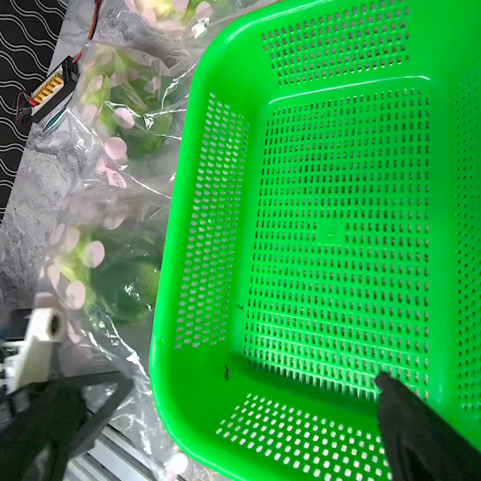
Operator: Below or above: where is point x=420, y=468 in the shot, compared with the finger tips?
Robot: In the shot, point x=420, y=468 is below the finger tips.
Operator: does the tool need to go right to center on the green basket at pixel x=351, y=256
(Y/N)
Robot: Y
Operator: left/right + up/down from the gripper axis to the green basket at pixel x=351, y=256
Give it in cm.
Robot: Move the gripper 11.6 centimeters to the right and 8.7 centimeters down.
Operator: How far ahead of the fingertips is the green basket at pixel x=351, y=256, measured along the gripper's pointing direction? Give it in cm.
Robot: Looks like 20.5 centimeters.
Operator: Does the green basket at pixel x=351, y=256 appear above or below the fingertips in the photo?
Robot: In the photo, the green basket at pixel x=351, y=256 is above the fingertips.
